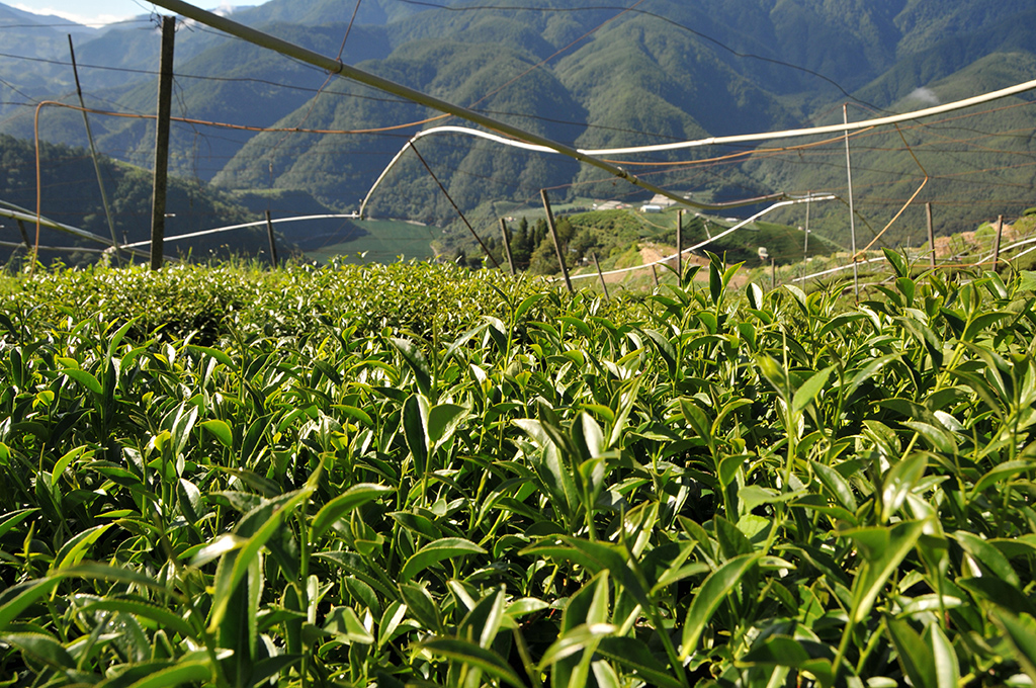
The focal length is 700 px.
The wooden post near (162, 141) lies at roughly 4.3 m from the camera.
